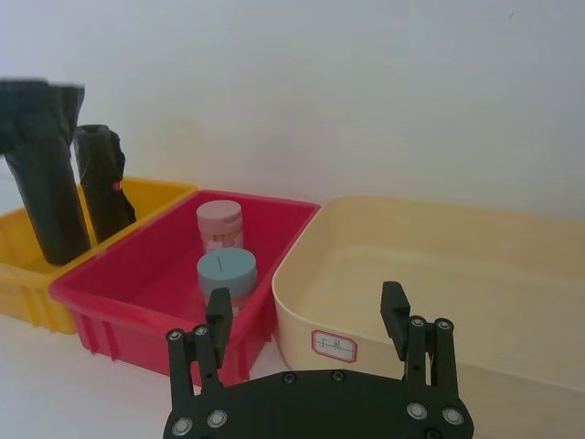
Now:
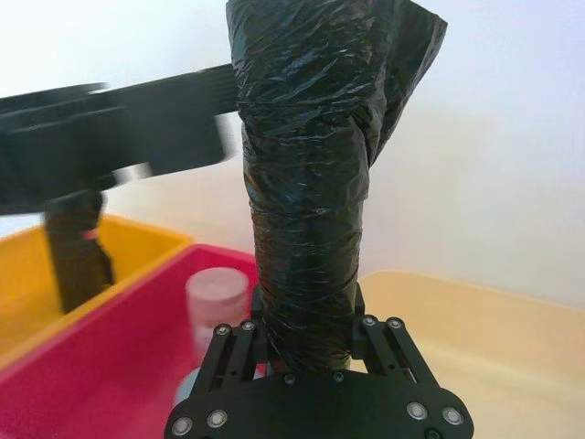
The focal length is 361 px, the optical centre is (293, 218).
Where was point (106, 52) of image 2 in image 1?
[108, 38]
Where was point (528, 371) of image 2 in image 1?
[463, 260]
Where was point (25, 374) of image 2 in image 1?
[92, 270]
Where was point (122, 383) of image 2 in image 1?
[155, 288]
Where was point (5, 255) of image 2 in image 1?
hidden
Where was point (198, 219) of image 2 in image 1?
[200, 175]
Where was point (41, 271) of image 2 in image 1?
hidden
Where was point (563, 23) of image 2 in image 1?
out of view
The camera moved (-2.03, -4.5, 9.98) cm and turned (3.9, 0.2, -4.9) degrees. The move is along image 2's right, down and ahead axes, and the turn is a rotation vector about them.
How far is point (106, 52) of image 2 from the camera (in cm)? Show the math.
In image 1: (108, 38)
Lens distortion: small
With the camera's turn undone = (108, 38) rotated by (-3.9, -0.2, 4.9) degrees = (127, 53)
Disparity in x = 127 - 106 = 21 px
Pixels from centre = 127 - 293 = -166 px
Depth = (focal length × move right - pixels from centre × move ahead) / disparity = (361 × (-2.03) - (-166) × 9.98) / 21 = (-732.83 - (-1656.68)) / 21 = 923.85 / 21 = 44.0 cm
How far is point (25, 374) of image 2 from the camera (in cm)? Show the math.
In image 1: (92, 270)
Lens distortion: small
With the camera's turn undone = (92, 270) rotated by (-3.9, -0.2, 4.9) degrees = (83, 278)
Disparity in y = 278 - 374 = -96 px
Pixels from centre = 278 - 218 = 60 px
Depth = (focal length × move down - pixels from centre × move ahead) / disparity = (361 × (-4.5) - 60 × 9.98) / (-96) = (-1624.5 - 598.8) / (-96) = -2223.3 / (-96) = 23.2 cm
